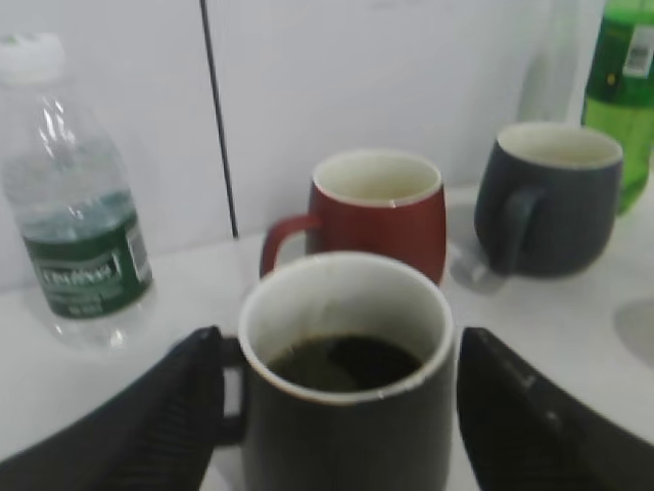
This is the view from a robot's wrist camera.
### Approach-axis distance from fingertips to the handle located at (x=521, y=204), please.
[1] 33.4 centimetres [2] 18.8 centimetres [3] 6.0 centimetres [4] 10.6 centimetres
[2]

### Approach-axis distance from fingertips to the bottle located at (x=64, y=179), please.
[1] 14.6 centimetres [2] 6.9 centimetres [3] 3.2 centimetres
[1]

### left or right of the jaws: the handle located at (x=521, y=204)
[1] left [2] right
[2]

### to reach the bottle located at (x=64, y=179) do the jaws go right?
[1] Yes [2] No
[2]

